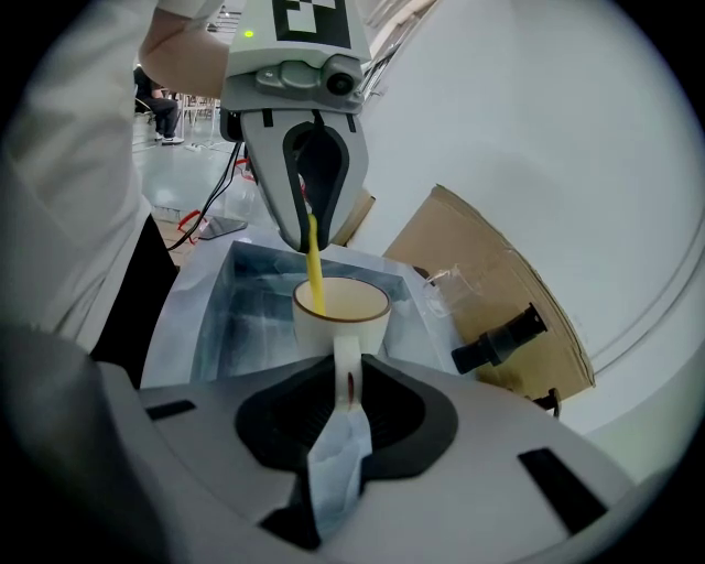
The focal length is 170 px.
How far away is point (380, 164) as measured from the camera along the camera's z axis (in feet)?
2.768

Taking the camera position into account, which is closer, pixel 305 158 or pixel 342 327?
pixel 342 327

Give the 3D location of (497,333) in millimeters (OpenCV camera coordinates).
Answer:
(190, 75, 170)

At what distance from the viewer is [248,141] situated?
0.075 m

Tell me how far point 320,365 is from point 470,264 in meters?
0.397

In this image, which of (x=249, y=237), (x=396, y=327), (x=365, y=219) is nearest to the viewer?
(x=249, y=237)

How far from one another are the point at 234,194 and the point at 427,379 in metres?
0.857

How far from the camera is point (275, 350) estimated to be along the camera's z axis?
10.16 inches

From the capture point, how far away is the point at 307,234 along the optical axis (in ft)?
0.363

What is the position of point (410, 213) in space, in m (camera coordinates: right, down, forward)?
(0.222, -0.240, 0.591)

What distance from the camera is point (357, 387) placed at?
93 millimetres

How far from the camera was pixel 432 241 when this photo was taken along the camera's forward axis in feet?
1.486

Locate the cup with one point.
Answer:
(339,313)

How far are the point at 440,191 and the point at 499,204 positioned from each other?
0.187 m

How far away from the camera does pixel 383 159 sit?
0.822 metres

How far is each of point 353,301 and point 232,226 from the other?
0.232 meters

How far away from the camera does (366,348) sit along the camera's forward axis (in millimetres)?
114
